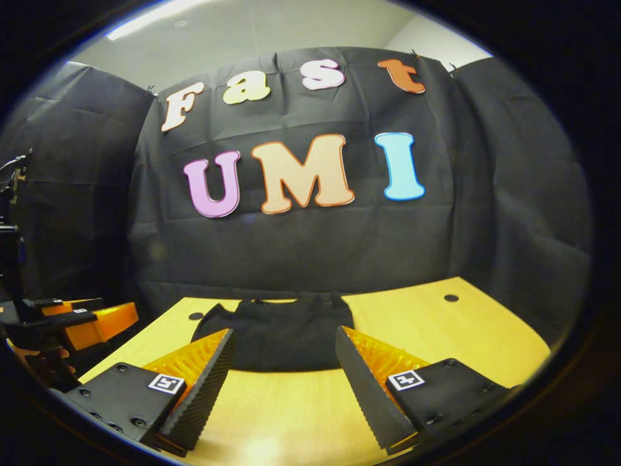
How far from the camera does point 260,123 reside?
76.1 centimetres

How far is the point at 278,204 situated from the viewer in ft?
2.608

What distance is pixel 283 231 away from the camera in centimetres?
80.6

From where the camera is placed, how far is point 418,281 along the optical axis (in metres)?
0.757

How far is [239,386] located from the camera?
26.8 cm

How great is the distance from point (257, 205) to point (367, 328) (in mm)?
620

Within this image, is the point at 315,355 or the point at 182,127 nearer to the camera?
the point at 315,355

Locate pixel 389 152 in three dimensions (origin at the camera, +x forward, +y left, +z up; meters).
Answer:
(0.734, -0.309, 0.353)

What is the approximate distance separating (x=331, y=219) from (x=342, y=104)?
550mm

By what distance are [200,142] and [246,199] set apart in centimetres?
39.6

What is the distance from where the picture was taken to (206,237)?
32.92 inches

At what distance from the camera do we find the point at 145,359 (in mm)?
292

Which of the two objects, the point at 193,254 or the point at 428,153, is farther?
the point at 193,254

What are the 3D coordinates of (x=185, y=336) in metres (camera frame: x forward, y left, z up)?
(0.422, 0.317, -0.304)

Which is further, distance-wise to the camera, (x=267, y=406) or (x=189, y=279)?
(x=189, y=279)

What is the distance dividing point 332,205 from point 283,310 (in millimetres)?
450

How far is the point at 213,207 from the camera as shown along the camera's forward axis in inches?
32.34
